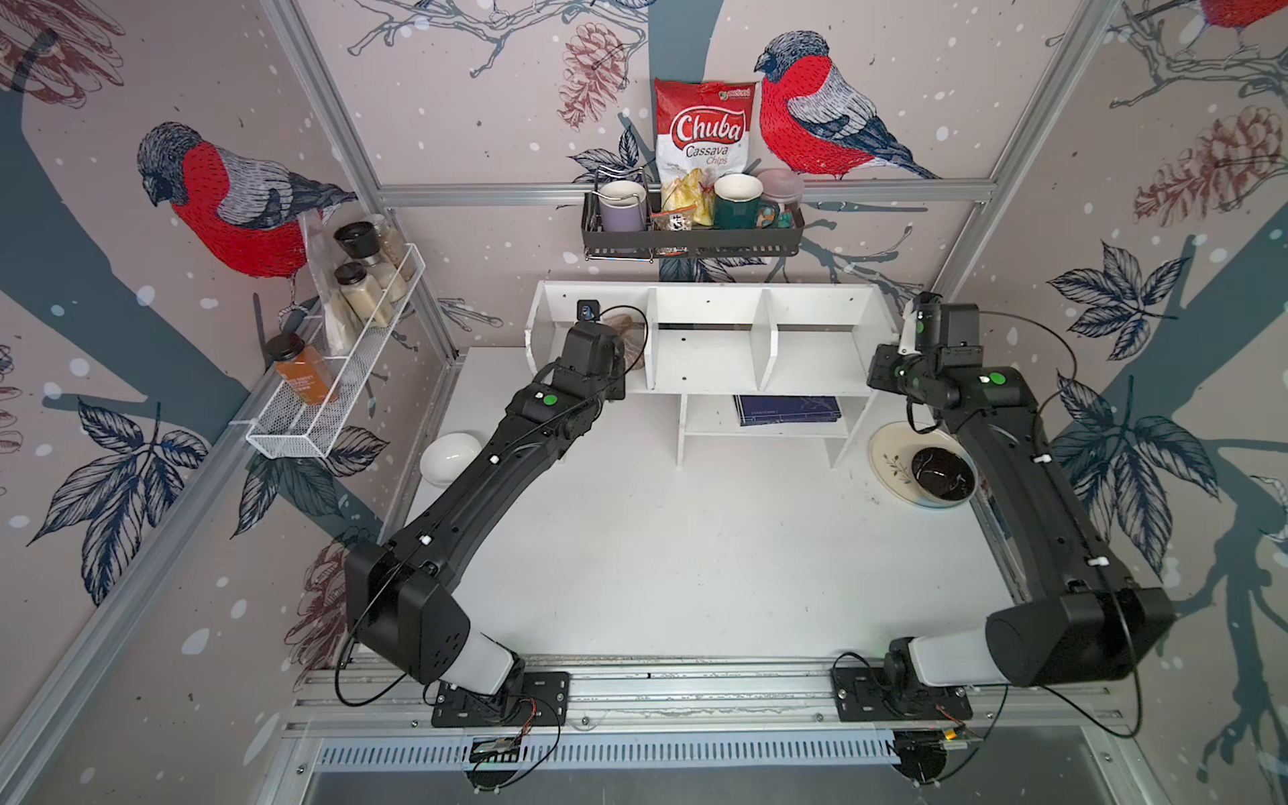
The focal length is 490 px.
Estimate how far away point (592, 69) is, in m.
0.822
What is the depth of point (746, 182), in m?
0.857
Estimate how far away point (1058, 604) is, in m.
0.398
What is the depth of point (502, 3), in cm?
75.2
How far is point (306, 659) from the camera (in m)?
0.771
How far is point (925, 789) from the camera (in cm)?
67.3
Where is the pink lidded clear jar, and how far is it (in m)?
(784, 186), 0.863 m
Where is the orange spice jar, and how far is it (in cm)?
(299, 365), 66.5 cm
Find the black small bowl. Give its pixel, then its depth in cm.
(935, 471), 96.2 cm
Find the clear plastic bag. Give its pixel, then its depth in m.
(319, 233), 0.738 m
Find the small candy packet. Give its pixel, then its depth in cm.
(681, 221), 85.9 cm
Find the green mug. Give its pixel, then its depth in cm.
(737, 200), 80.8 cm
